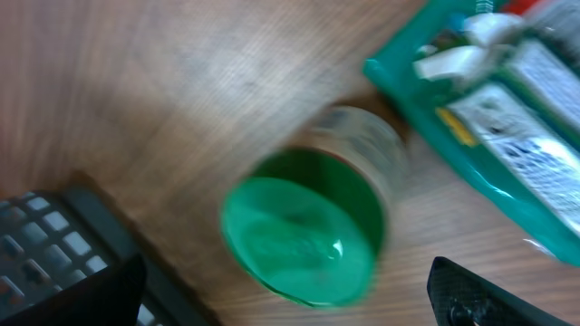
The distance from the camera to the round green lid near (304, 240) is 10.9cm.
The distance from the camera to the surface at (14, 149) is 41.1cm.
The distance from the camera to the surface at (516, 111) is 9.5cm.
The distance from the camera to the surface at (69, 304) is 6.3cm.
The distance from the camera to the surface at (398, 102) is 14.5cm.
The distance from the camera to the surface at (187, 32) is 19.3cm.
